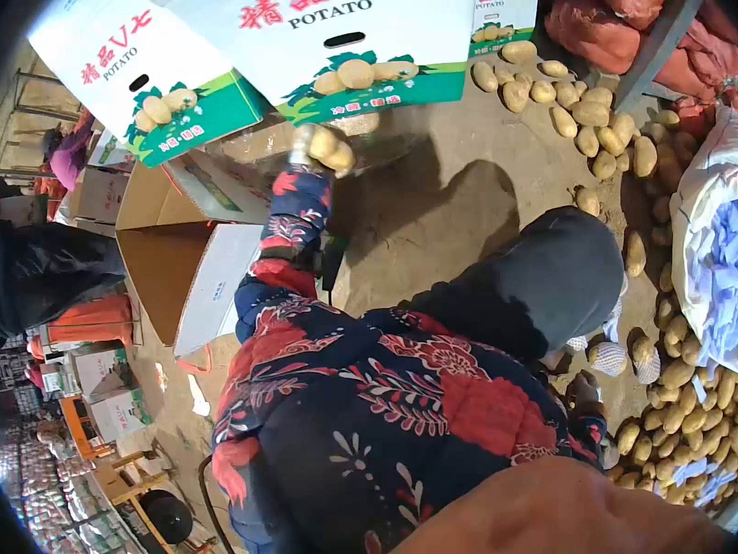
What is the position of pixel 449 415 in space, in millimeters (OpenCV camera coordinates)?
(50, 87, 158)

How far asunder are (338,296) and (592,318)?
688 millimetres

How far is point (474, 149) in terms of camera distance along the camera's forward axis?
2.252 feet

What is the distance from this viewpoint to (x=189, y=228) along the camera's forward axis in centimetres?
54.7

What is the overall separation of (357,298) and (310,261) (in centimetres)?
44.3

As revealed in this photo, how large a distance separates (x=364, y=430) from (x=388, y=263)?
0.663 m

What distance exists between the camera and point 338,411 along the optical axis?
133mm

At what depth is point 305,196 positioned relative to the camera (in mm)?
391

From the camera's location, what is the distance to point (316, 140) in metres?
0.379

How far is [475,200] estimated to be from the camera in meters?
0.696

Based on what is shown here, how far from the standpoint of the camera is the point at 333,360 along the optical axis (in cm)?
18.2

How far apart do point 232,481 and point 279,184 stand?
381 mm

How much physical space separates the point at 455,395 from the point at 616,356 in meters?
0.685

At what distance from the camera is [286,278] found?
1.154 feet

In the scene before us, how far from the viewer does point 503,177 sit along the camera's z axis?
0.671m

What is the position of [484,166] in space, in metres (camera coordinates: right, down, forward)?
(0.310, -0.301, 0.687)

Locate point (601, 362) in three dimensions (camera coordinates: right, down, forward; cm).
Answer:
(60.1, 22.1, 52.9)

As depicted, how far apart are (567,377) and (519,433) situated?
644 millimetres
